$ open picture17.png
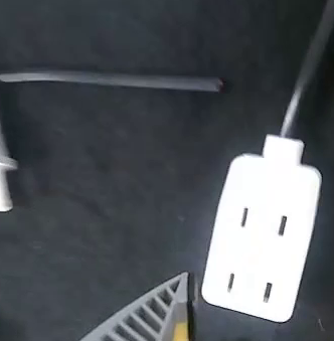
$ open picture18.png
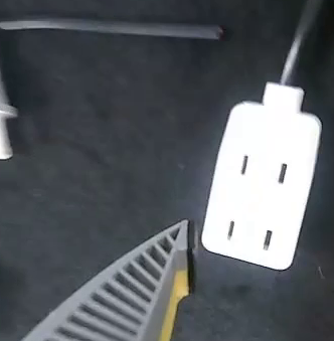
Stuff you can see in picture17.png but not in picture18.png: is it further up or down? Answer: up
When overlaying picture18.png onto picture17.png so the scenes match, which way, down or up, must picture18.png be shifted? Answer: down
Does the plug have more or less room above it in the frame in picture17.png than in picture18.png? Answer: more
